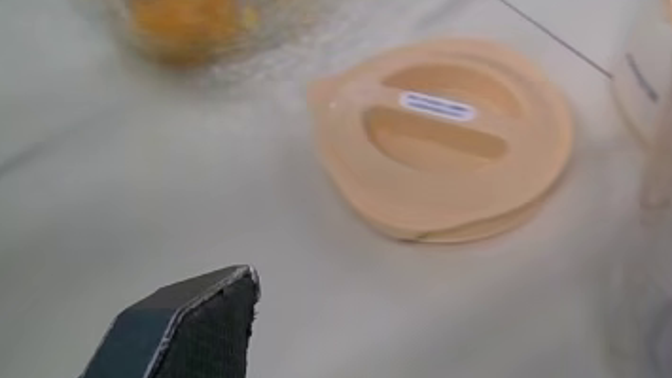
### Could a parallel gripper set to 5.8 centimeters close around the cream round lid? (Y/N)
N.

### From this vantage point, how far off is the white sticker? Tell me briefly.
Approximately 37.8 centimeters.

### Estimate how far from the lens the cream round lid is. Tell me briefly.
Somewhere near 37.2 centimeters.

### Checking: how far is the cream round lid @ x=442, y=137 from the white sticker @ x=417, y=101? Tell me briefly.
About 2.3 centimeters apart.

